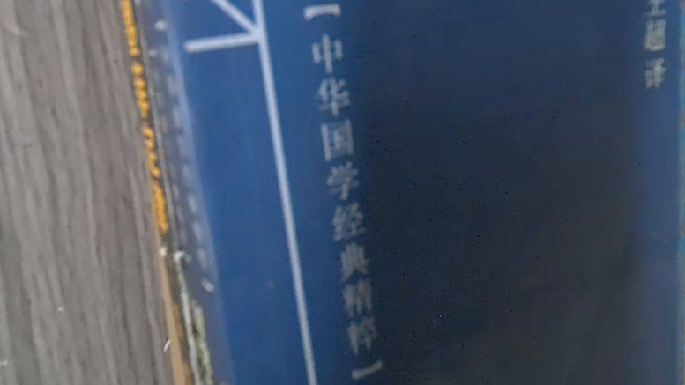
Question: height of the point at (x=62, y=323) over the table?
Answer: approx. 0.0 centimetres

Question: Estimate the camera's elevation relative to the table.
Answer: approx. 15.0 centimetres

